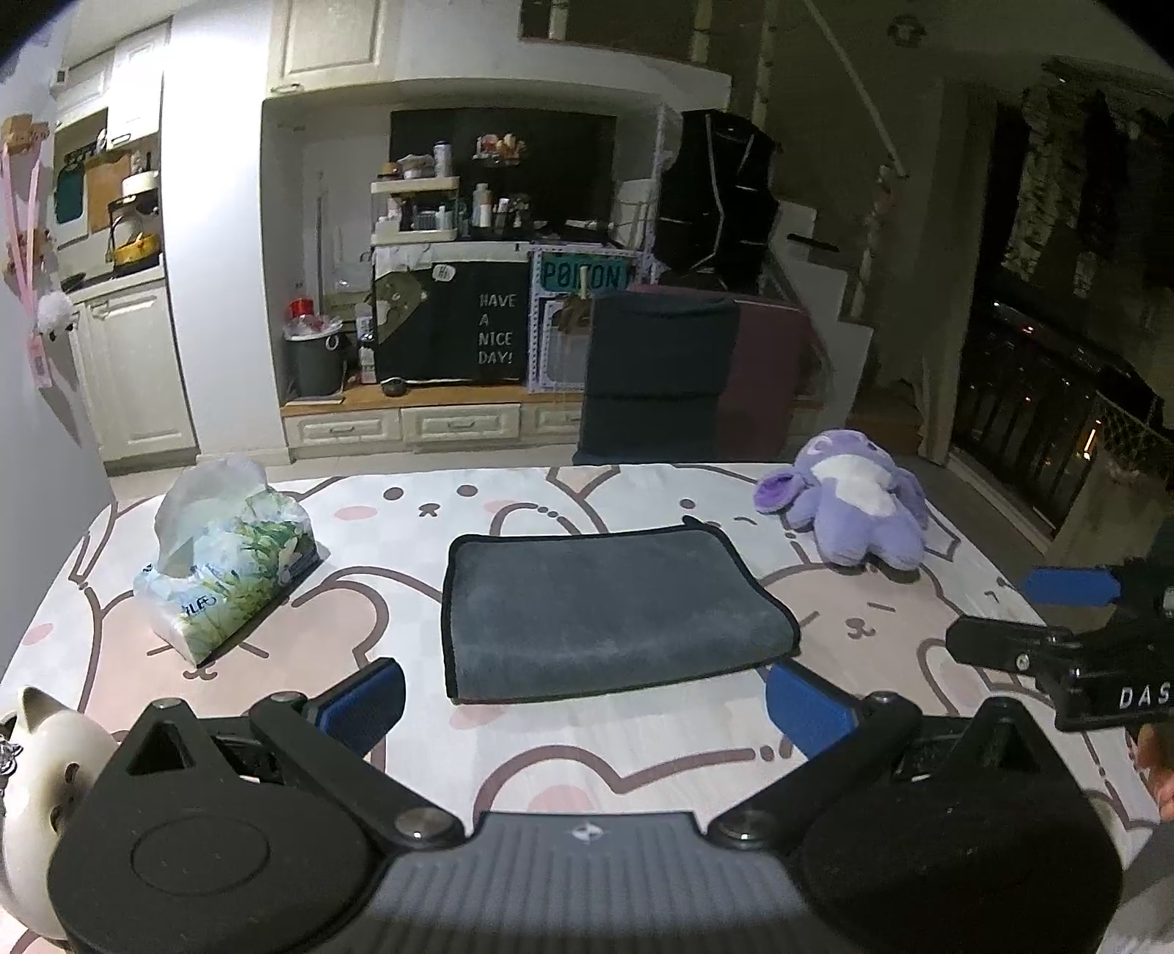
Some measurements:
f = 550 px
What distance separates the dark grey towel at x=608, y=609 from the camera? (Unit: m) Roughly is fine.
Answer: Maybe 0.48 metres.
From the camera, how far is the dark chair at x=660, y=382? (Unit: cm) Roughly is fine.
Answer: 129 centimetres from the camera.
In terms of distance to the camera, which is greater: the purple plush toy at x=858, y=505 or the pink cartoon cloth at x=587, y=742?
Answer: The purple plush toy lies farther out.
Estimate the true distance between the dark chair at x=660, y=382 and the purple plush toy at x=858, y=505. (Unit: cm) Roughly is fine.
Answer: They're about 81 centimetres apart.
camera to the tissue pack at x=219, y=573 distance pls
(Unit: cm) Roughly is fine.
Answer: Around 38 centimetres.
